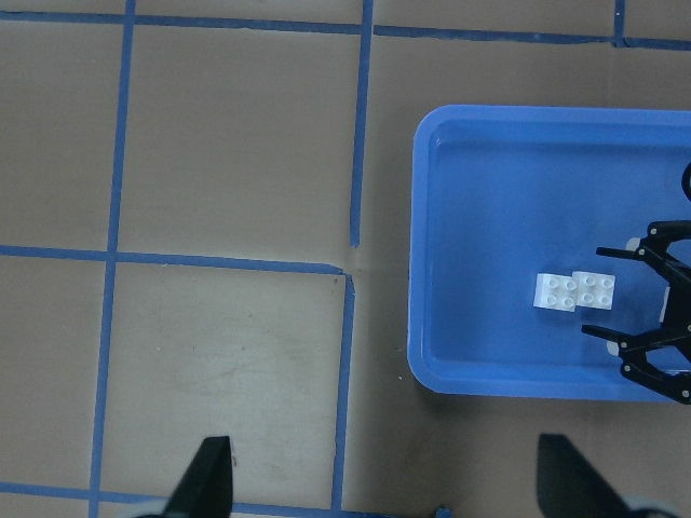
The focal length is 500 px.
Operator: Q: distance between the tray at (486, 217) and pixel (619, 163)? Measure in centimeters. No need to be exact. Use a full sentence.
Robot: From the tray at (486, 217) to pixel (619, 163) it is 14 centimeters.
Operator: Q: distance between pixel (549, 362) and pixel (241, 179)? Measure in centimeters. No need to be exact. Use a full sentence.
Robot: From pixel (549, 362) to pixel (241, 179) it is 35 centimeters.
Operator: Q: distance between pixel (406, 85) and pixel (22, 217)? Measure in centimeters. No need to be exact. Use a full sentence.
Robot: From pixel (406, 85) to pixel (22, 217) it is 41 centimeters.
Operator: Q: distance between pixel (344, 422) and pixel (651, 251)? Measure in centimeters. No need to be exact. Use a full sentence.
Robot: From pixel (344, 422) to pixel (651, 251) it is 31 centimeters.
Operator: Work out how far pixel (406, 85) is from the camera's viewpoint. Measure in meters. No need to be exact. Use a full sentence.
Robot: Looking through the camera, pixel (406, 85) is about 0.50 meters away.
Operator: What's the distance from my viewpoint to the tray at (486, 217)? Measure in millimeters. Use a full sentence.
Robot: The camera sees the tray at (486, 217) at a depth of 489 millimeters.
